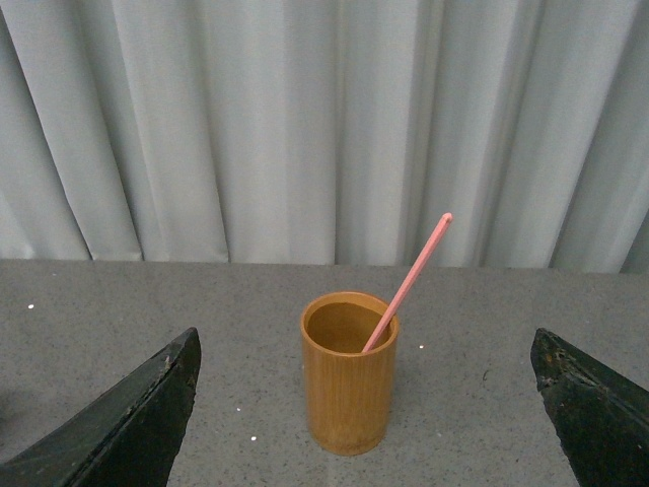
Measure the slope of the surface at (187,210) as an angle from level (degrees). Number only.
86

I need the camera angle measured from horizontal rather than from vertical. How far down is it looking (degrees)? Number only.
30

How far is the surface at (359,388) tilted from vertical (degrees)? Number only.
1

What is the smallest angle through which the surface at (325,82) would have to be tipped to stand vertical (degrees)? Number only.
2

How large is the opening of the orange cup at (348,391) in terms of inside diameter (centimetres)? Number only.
7.5

